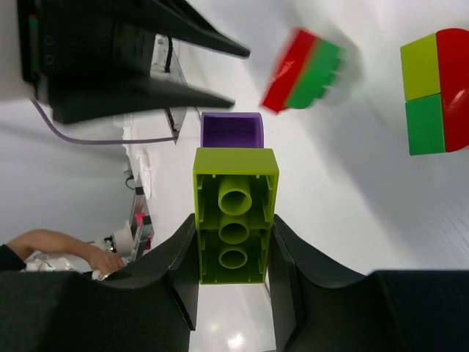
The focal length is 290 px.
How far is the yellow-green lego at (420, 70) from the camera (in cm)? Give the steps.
Actual size ~ 3.1 cm
Opposite edges: (417, 40), (423, 96)
Size in pixels = sqrt((423 - 417)**2 + (96 - 40)**2) = 56 px
Depth = focal length * actual size / size in pixels = 290 * 3.1 / 56 = 16.1 cm
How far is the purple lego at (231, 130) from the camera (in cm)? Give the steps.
Actual size ~ 3.2 cm
Opposite edges: (201, 130), (262, 130)
Size in pixels = 262 - 201 = 61 px
Depth = focal length * actual size / size in pixels = 290 * 3.2 / 61 = 15.2 cm
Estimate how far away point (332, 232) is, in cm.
26.8
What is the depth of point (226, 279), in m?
0.136
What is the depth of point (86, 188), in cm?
138.6
